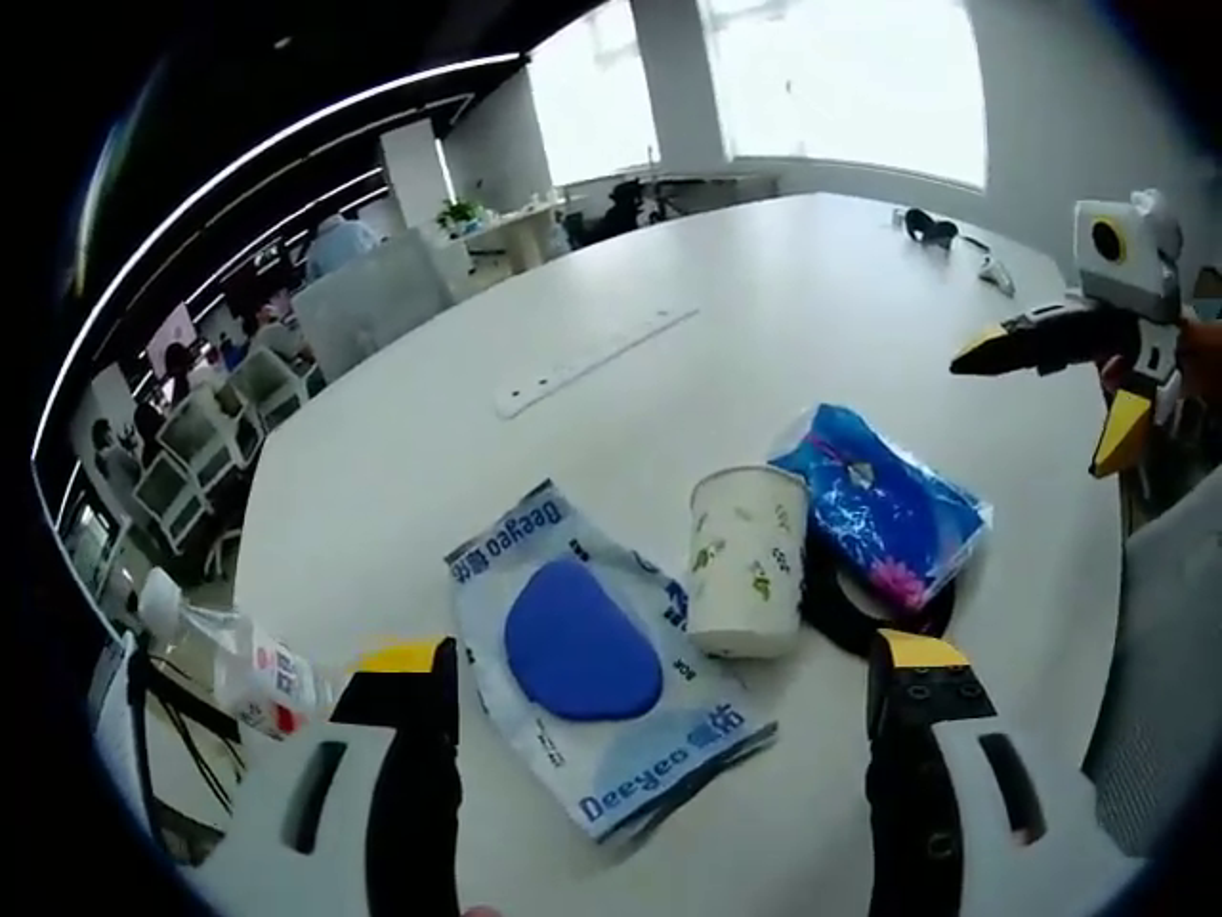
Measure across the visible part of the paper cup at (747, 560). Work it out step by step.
True span ≈ 5.3 cm
Edges: (690, 558), (803, 563)
Span in the image = √((803 - 690)² + (563 - 558)²) = 113 px
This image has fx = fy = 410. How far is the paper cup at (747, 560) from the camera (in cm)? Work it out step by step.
Distance = focal length · true span / span in the image = 410 · 5.3 / 113 = 19.2 cm
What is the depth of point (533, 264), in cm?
339.1
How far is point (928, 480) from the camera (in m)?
0.199
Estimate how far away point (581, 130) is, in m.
2.748
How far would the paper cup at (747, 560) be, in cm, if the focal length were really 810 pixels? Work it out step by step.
Distance = focal length · true span / span in the image = 810 · 5.3 / 113 = 38.0 cm
